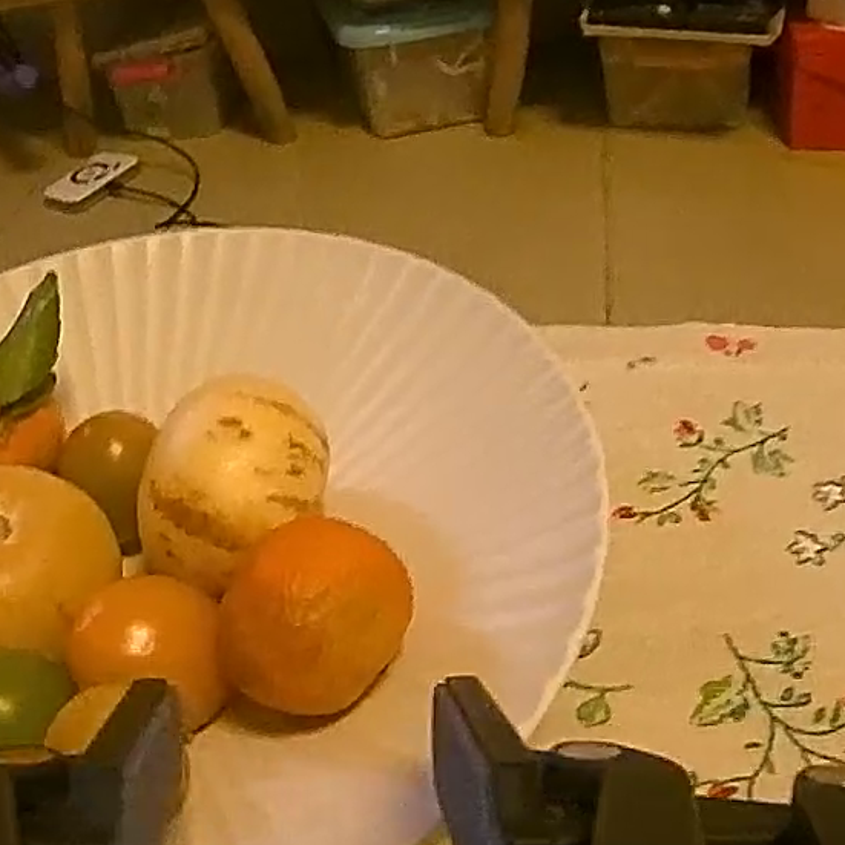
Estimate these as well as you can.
To narrow the gap between the large orange at (318,606) and the green fruit at (3,697) by nudging only the green fruit at (3,697), which side of the green fruit at (3,697) do you touch, left or right, in the camera's view?
[A] left
[B] right
Answer:
A
If a robot asked for the item further left, in the camera's view, chose wrongly, which did it take, the large orange at (318,606) or the green fruit at (3,697)?
[A] the large orange
[B] the green fruit
Answer:
A
